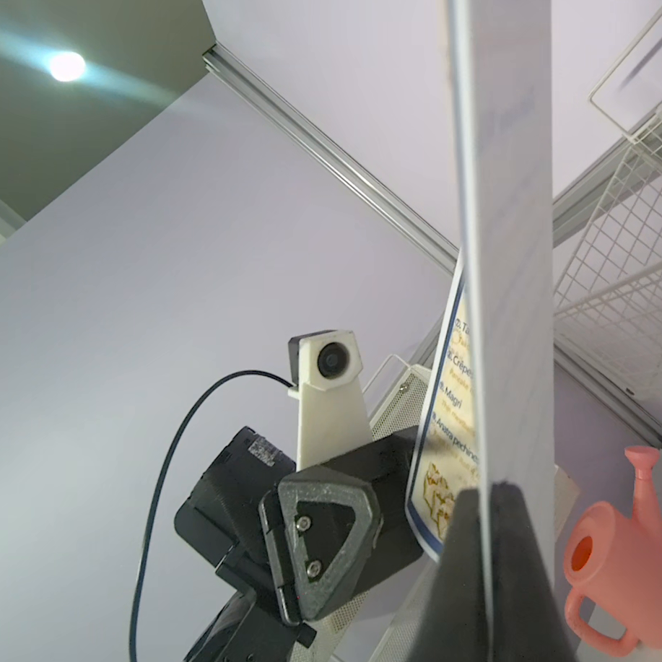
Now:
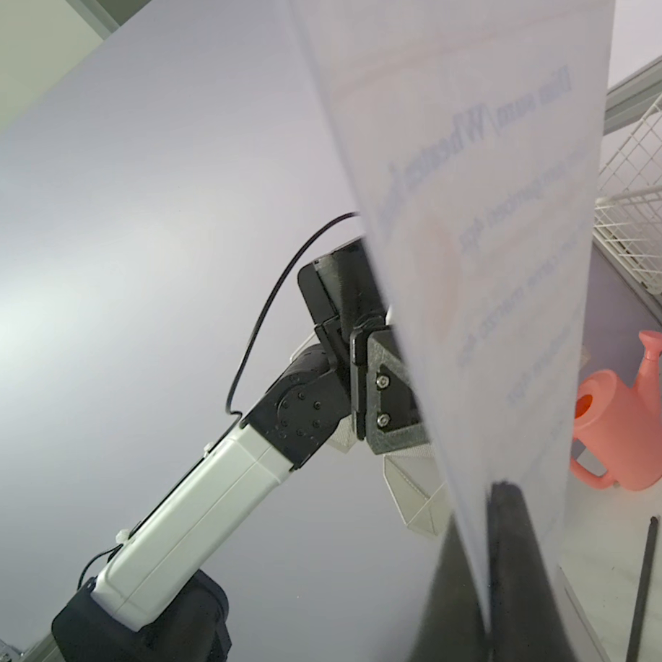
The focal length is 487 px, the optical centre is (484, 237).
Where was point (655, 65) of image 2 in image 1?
[586, 176]
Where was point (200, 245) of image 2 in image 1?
[116, 450]
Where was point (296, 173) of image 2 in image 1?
[230, 346]
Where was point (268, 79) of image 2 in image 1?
[195, 251]
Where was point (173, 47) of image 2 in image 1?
[88, 234]
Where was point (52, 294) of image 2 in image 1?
out of view
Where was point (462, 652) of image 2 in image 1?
on the gripper
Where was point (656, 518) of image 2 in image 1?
out of view
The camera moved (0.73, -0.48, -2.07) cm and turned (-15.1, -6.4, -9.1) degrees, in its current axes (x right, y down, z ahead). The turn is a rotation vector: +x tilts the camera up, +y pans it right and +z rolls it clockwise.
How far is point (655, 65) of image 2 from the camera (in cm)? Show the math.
Same point in image 1: (586, 176)
Lens distortion: small, but non-square pixels can throw off triangulation
Depth ≈ 42.7 cm
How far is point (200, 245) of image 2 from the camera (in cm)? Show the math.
Same point in image 1: (116, 450)
Lens distortion: small, but non-square pixels can throw off triangulation
Depth ≈ 72.1 cm
